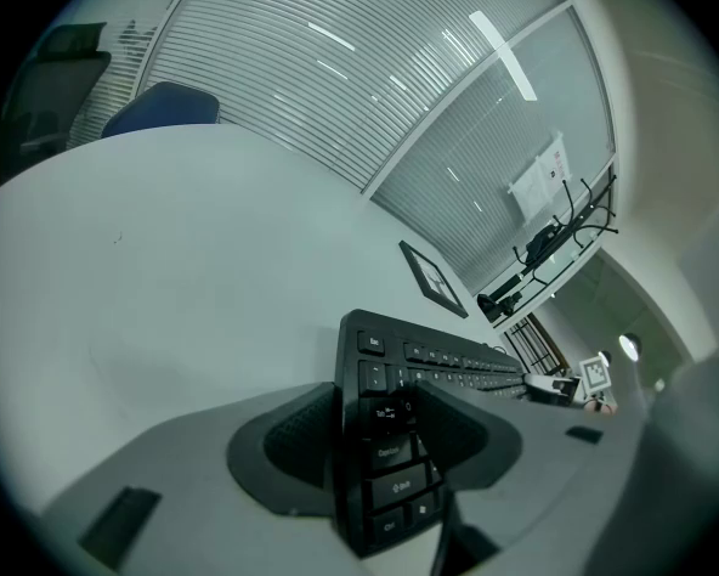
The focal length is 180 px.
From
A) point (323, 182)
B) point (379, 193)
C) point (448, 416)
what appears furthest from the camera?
point (379, 193)

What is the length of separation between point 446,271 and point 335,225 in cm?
49.7

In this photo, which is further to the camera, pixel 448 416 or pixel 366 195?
pixel 366 195

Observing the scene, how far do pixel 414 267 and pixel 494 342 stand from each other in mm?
335

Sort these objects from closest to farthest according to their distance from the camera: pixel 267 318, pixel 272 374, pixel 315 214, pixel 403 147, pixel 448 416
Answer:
pixel 448 416
pixel 272 374
pixel 267 318
pixel 315 214
pixel 403 147

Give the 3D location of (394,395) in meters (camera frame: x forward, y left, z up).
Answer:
(0.105, -0.021, -0.068)

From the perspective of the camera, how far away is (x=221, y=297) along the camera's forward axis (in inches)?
4.16

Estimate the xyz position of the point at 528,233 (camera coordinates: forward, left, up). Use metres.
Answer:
(0.875, -1.078, 0.354)

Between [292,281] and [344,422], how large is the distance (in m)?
0.116

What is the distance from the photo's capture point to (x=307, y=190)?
1.109ft

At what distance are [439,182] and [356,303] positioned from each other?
767mm

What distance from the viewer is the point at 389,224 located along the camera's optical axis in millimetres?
575

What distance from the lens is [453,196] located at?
2.388 feet

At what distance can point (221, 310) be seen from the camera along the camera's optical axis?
10.0 centimetres

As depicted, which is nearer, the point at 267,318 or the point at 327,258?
the point at 267,318

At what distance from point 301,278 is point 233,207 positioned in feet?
0.379

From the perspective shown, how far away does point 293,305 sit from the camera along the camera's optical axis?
13.9 cm

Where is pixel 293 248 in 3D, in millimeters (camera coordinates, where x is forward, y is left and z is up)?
(186, 70, 42)

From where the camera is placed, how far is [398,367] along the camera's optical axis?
0.115 meters

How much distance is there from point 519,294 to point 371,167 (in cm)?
90.0

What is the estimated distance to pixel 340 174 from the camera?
63.2cm

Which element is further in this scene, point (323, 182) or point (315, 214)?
point (323, 182)

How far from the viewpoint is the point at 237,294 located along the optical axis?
0.115 meters
